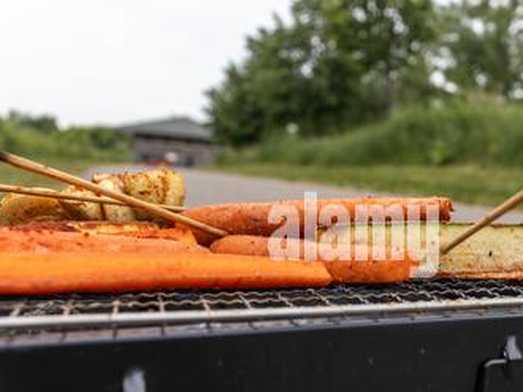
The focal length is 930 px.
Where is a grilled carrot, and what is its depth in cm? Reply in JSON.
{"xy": [352, 207], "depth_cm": 49.2}
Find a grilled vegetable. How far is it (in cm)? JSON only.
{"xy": [482, 249], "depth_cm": 49.8}
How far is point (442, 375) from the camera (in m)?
0.422
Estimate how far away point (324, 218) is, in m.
0.491
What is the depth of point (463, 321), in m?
0.416
